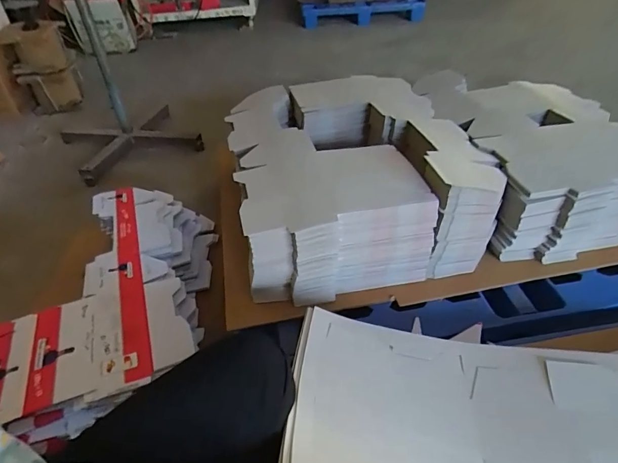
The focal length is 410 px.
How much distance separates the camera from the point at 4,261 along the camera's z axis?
1896 millimetres

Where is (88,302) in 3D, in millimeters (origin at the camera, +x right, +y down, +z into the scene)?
(-475, 152, 875)

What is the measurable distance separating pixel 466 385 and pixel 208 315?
665mm

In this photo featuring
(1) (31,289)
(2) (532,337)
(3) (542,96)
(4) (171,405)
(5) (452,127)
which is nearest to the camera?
(4) (171,405)

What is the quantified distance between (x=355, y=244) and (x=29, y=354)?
0.66 m

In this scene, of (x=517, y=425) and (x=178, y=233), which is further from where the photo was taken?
(x=178, y=233)

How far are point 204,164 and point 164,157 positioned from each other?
272mm

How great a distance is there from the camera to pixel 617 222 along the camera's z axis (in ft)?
2.87

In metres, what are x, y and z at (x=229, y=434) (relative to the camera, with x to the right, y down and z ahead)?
(-0.084, 0.215, 0.429)

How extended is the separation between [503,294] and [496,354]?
222 millimetres

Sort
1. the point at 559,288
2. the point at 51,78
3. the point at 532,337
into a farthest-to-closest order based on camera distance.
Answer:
1. the point at 51,78
2. the point at 559,288
3. the point at 532,337

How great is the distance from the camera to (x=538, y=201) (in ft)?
2.64

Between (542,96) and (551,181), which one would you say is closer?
(551,181)

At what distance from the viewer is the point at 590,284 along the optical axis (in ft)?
2.81

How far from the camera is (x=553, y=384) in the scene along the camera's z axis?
24.52 inches

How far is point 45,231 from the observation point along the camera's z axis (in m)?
2.04

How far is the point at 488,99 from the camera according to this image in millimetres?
1221

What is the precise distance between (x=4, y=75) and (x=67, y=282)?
1.20 meters

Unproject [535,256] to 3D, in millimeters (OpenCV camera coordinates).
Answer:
(503, 55, 904)

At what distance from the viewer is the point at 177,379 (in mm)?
465

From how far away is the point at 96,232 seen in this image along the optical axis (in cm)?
203.7

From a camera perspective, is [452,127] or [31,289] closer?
[452,127]

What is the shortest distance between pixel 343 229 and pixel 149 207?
0.70m
